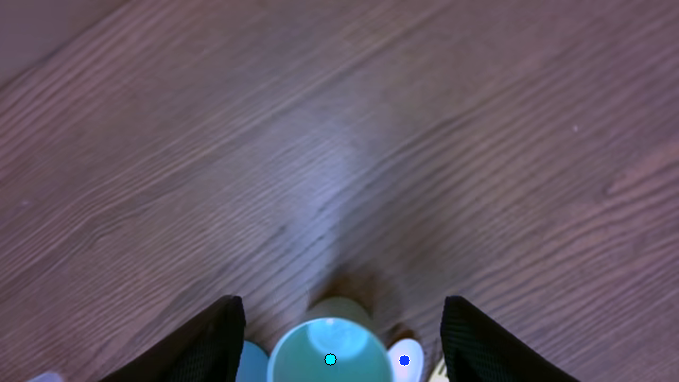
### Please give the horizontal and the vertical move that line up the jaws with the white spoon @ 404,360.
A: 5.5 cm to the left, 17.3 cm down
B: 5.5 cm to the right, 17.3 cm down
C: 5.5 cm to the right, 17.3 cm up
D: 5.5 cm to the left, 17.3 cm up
B

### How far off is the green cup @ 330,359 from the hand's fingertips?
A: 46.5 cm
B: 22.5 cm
B

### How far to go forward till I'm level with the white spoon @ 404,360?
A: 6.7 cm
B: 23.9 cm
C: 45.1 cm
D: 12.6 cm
D

